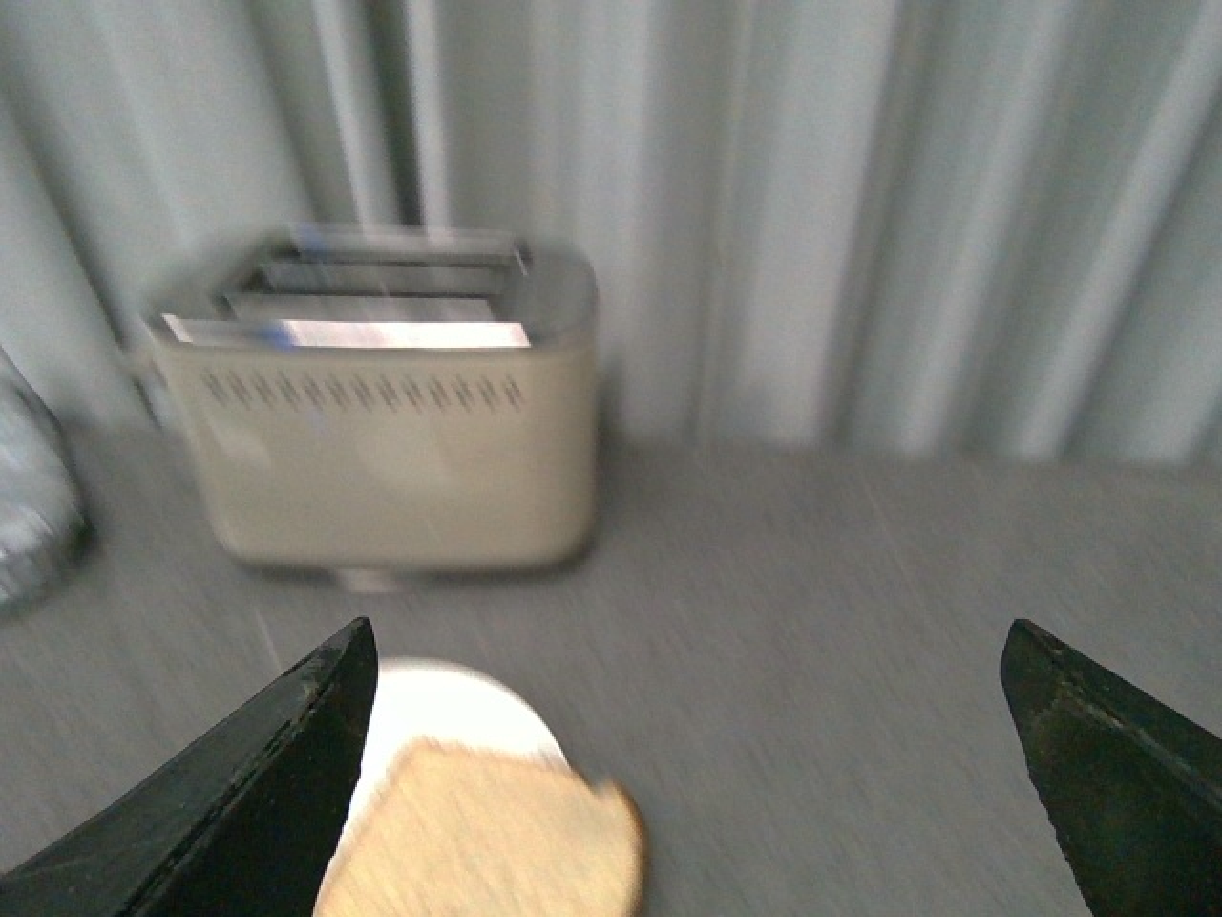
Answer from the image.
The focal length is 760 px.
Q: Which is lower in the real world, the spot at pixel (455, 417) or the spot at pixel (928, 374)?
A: The spot at pixel (928, 374).
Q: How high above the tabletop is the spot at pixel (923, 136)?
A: 24.6 cm.
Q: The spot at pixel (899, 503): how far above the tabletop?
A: 0.0 cm.
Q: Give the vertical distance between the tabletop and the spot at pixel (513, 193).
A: 19.1 cm.
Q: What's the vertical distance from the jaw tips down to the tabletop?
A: 27.3 cm.
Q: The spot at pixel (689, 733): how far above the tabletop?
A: 0.0 cm.
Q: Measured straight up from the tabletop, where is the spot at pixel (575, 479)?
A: 7.8 cm.
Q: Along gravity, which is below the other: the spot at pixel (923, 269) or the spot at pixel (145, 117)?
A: The spot at pixel (923, 269).
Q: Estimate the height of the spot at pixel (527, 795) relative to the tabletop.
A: 2.6 cm.
